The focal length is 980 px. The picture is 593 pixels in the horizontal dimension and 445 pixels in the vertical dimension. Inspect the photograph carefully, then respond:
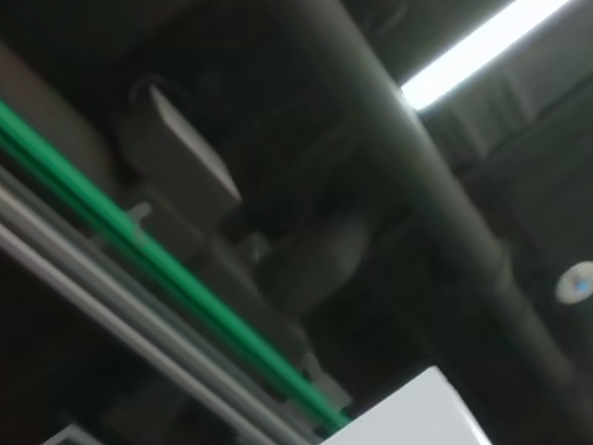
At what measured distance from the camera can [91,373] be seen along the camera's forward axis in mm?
2971

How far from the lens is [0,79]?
2.287m

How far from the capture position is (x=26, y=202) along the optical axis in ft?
7.359

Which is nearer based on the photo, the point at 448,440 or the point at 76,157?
the point at 448,440

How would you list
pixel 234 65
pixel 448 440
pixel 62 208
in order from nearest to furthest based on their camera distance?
pixel 448 440, pixel 62 208, pixel 234 65

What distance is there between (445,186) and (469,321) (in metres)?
1.458

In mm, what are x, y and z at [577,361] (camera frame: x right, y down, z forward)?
(1349, 670, 4660)

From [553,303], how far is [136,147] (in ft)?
8.181

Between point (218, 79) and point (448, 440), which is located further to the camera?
point (218, 79)

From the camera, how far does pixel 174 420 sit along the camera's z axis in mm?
3162

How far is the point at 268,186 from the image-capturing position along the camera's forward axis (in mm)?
3285

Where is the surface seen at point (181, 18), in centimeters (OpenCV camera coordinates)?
(-32.3, -57.4, 279.1)

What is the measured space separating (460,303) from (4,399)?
77.75 inches

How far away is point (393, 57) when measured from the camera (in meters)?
2.899

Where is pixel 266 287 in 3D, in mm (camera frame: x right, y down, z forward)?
(-94, 207, 3104)

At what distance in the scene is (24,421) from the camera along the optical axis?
3.024 metres

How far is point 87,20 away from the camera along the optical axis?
2578mm

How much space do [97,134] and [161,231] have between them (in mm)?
297

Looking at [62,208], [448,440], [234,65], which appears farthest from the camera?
[234,65]

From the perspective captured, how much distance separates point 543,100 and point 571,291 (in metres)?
1.368

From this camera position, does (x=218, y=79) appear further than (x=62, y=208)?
Yes

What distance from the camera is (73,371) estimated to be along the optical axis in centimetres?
297.5

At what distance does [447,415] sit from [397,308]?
10.080 feet
